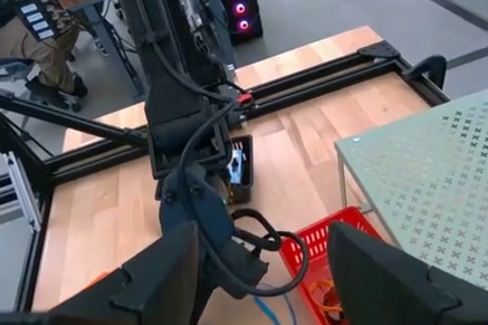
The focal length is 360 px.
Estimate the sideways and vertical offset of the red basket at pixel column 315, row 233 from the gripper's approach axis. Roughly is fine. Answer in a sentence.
The gripper should go 4 inches to the right and 7 inches down.

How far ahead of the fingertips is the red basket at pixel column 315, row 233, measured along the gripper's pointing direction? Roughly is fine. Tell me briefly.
Close to 12 inches.

